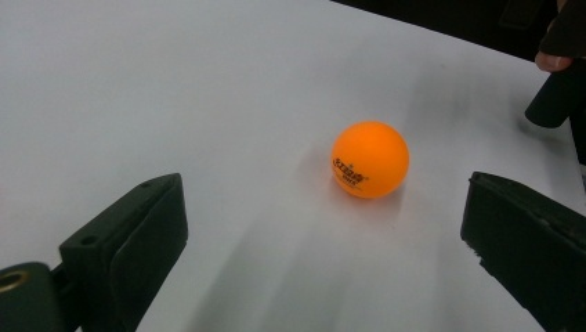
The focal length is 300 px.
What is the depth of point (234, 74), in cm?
23.6
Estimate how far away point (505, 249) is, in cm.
6.9
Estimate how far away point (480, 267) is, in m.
0.15
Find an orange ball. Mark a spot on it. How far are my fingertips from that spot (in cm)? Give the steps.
Where the fingertips would meet: at (318, 186), depth ≈ 11.4 cm
Orange ball: at (369, 151), depth ≈ 14.1 cm
Forward = object depth - fingertip depth = 14.1 - 11.4 = 2.7 cm
Right of the fingertips ≈ 2.6 cm
Down from the fingertips ≈ -1.4 cm
Distance = √(forward² + right² + down²) = √(2.7² + 2.6² + (-1.4)²) = 4.0 cm
